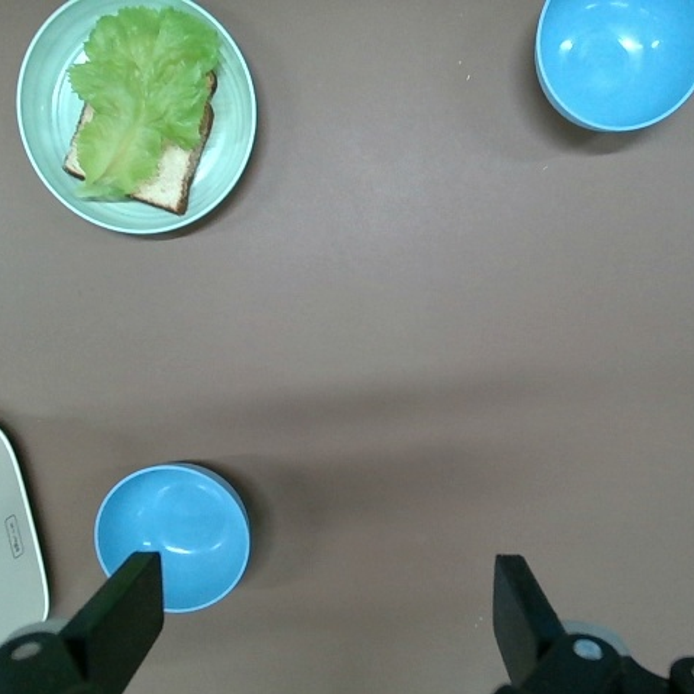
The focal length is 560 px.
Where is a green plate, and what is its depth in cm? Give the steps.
Location: (48, 105)
Opposite edges: (18, 117), (255, 117)
Size in the image = 255 - 18 = 237 px
Physical size: about 20.2 cm
Depth = focal length * physical size / size in the image = 560 * 20.2 / 237 = 47.7 cm
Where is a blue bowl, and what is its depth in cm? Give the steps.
Location: (180, 510)
Opposite edges: (110, 492), (242, 573)
Size in the image = sqrt((242 - 110)^2 + (573 - 492)^2) = 155 px
Physical size: about 13.6 cm
Depth = focal length * physical size / size in the image = 560 * 13.6 / 155 = 49.1 cm
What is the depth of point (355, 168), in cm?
49.4
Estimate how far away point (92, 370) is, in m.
0.523
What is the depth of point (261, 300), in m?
0.512
